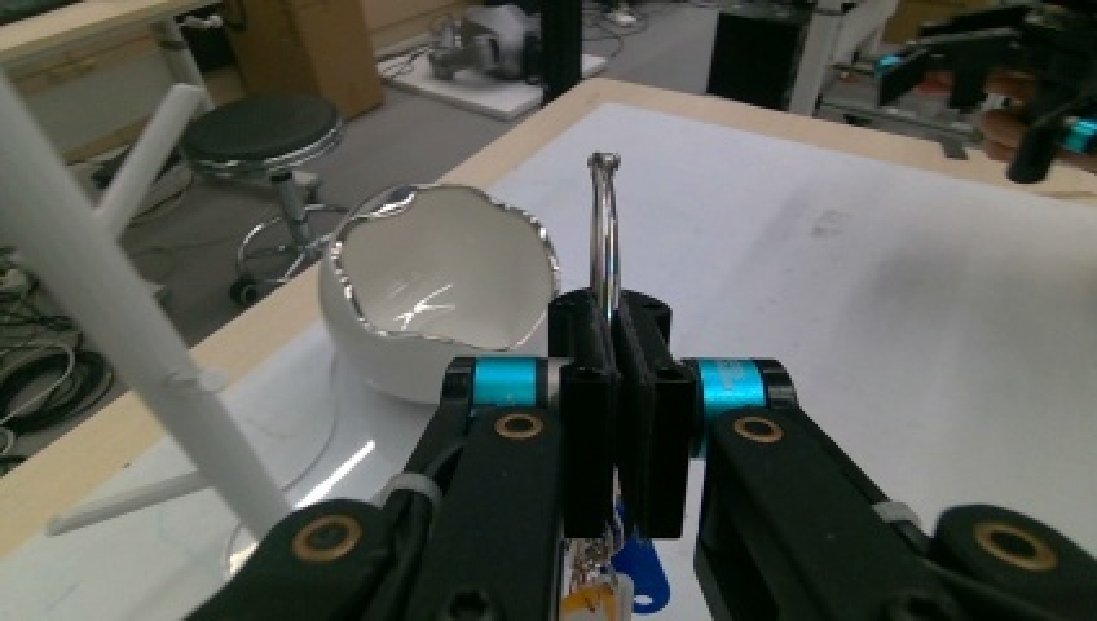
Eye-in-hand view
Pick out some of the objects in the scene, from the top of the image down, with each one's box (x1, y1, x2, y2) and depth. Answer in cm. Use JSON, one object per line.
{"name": "brown cardboard box", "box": [225, 0, 383, 119], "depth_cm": 203.7}
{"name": "white stand", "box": [0, 75, 290, 536], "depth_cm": 14.3}
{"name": "black round stool", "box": [181, 93, 347, 305], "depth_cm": 109.9}
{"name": "white ceramic bowl", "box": [321, 184, 559, 404], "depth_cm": 36.1}

